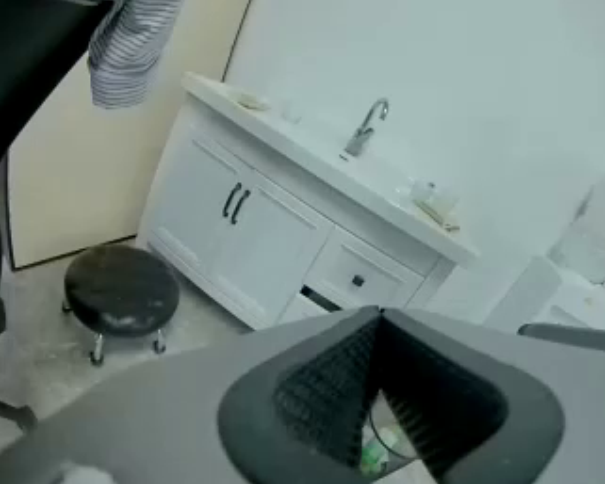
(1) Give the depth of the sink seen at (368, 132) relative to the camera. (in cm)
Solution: I'd estimate 98.8 cm.
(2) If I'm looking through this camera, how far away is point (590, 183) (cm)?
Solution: 77.7 cm, roughly.
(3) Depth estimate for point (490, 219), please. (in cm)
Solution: Somewhere near 100.2 cm.
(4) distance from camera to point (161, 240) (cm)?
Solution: Approximately 108.1 cm.
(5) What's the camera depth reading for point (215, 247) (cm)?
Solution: Close to 98.2 cm.
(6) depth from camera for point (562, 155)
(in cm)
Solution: The depth is 79.6 cm.
